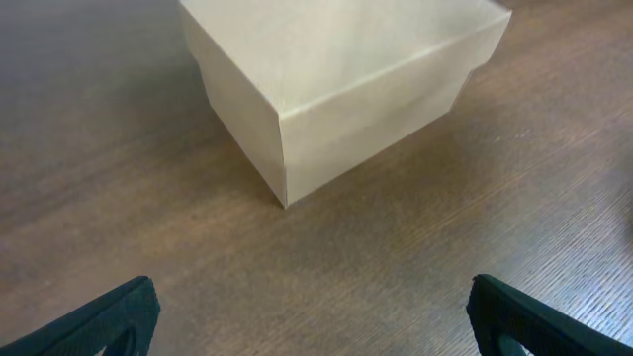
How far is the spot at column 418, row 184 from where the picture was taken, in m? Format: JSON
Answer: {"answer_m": 0.269}
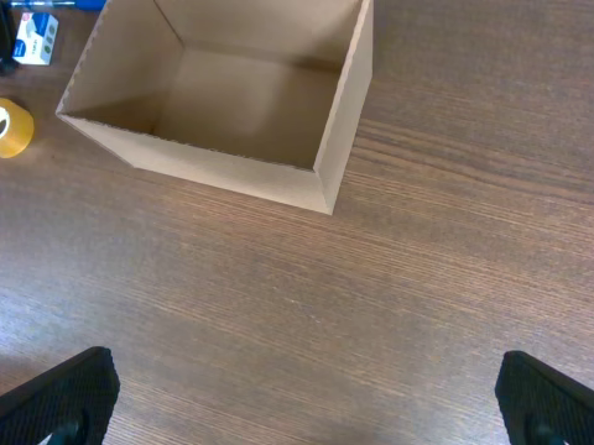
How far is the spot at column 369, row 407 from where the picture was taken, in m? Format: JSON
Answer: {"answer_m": 0.300}
